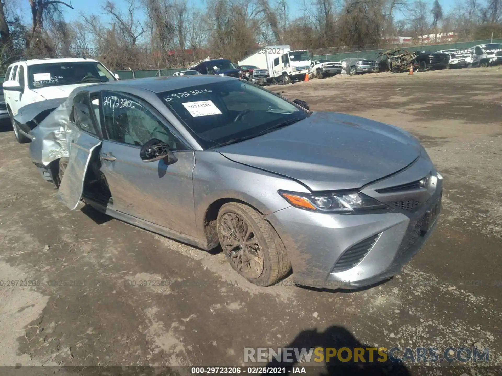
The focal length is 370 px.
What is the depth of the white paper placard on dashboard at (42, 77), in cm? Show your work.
Edge pixels: (33, 77), (50, 76)
Physical size ~ 38.5 cm
Size in the image = sqrt((50 - 33)**2 + (77 - 76)**2) = 17 px
Depth = focal length * physical size / size in the image = 370 * 38.5 / 17 = 837.9 cm
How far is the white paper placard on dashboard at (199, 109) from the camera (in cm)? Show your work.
Edge pixels: (182, 103), (222, 113)
Physical size ~ 38.4 cm
Size in the image = sqrt((222 - 182)**2 + (113 - 103)**2) = 41 px
Depth = focal length * physical size / size in the image = 370 * 38.4 / 41 = 346.5 cm
